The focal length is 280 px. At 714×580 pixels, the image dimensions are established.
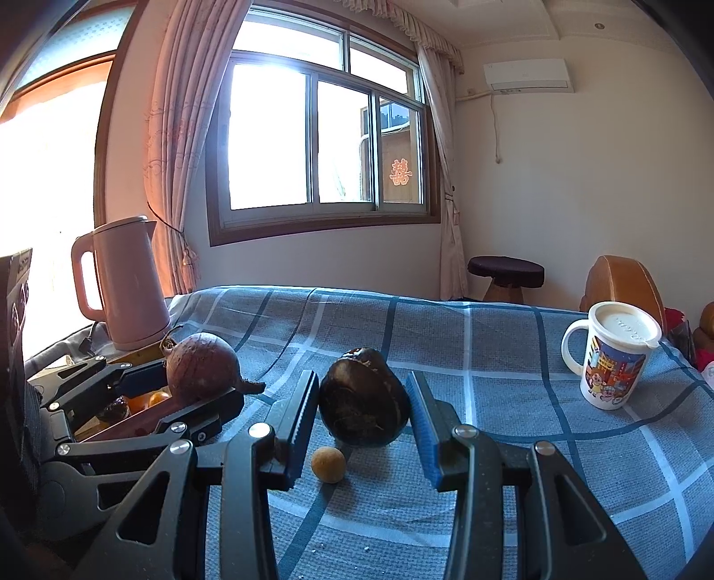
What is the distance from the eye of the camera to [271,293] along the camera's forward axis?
1.451 feet

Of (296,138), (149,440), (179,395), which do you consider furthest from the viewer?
(296,138)

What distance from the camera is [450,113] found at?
1.885m

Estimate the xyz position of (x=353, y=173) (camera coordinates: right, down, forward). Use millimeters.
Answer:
(-44, -886, 1661)

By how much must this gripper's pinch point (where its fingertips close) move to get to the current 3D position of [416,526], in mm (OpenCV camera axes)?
(36, 106, 4)

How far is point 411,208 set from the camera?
2.047 meters

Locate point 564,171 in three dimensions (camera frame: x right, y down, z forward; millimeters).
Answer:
(1652, -1095, 1541)

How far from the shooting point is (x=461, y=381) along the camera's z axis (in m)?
0.291

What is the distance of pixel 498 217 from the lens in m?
2.100

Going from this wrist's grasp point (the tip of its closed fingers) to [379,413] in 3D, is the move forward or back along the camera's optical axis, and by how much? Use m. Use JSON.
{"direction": "back", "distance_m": 0.028}

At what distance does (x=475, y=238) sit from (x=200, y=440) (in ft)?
8.418

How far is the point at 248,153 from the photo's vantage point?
3.797 feet

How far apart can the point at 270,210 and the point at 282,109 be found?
2.023 ft

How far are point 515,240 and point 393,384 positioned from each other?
2.431 meters

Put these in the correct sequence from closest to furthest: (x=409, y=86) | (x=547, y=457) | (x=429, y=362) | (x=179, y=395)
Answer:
(x=547, y=457) < (x=179, y=395) < (x=429, y=362) < (x=409, y=86)

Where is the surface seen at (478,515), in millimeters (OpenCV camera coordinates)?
(26, 46, 44)

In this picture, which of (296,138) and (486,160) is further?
(486,160)

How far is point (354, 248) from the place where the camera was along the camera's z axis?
1665 millimetres

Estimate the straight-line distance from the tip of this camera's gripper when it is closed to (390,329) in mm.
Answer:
234

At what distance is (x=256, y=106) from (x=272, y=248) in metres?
0.808

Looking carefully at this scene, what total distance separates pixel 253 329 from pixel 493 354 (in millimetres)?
344

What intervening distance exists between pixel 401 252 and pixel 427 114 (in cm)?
127.7

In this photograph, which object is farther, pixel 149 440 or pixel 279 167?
pixel 279 167

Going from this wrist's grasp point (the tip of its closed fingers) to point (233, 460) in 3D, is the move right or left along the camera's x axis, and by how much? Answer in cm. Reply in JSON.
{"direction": "left", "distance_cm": 3.6}

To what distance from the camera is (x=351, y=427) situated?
0.105 meters

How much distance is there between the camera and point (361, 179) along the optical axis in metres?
1.723
